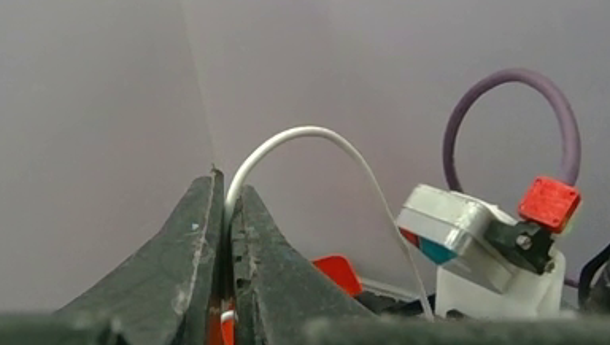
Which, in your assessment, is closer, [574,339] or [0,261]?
[574,339]

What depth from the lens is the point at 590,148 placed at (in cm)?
74.7

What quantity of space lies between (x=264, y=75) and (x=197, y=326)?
84.9 cm

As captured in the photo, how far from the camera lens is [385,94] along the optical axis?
83.3 centimetres

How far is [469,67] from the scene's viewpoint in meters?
0.760

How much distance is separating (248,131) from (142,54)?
19.2 cm

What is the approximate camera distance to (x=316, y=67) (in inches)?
33.93

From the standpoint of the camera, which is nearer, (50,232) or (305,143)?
(50,232)

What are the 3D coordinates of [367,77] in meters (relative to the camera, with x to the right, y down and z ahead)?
(0.074, -0.116, 0.831)

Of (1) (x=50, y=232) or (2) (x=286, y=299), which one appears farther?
(1) (x=50, y=232)

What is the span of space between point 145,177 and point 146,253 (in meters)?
0.857

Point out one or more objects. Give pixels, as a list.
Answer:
- cable (312, 131)

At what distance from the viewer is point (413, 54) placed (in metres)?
0.785

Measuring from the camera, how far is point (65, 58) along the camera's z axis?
77.6cm

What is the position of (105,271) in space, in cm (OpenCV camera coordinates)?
(-26.3, 12.9, 89.6)

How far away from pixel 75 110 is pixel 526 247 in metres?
0.640

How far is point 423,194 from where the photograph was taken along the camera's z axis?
310 mm

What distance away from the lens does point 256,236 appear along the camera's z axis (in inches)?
4.34
